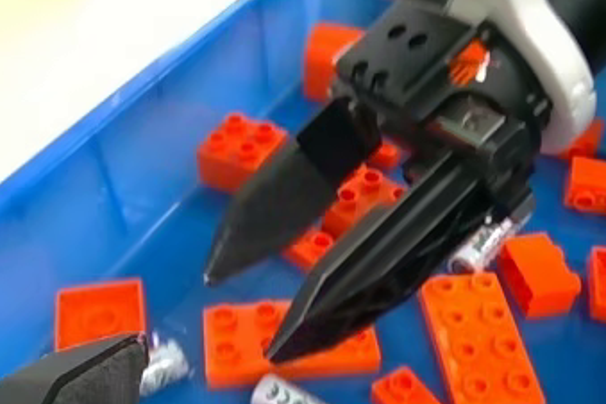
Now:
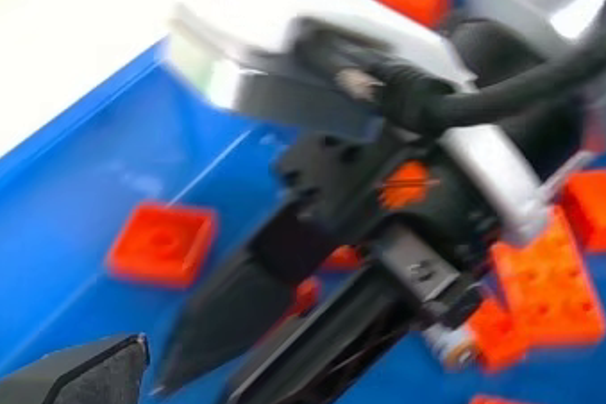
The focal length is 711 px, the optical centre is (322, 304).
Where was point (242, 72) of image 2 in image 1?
moved
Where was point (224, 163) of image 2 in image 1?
[154, 239]
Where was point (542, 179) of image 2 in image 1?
moved
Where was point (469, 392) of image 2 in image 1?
out of view
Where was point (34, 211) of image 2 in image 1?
out of view
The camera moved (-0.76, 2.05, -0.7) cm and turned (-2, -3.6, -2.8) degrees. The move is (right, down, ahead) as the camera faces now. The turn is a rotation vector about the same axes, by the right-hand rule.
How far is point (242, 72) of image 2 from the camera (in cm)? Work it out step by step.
Match in image 1: it moved, so can't triangulate
Depth ≈ 13.8 cm
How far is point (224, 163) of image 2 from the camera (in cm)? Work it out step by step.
Match in image 1: (154, 239)
Lens distortion: small
Corrected for the turn = (154, 239) rotated by (2, 3.6, 2.8) degrees = (204, 208)
Shift in y = 208 − 163 = 45 px
Pixels from centre = 208 − 304 = -96 px
Depth = (focal length × move down − pixels from centre × move ahead) ÷ shift = (711 × 2.05 − (-96) × (-0.7)) ÷ 45 = (1457.55 − 67.2) ÷ 45 = 1390.35 ÷ 45 = 30.9 cm
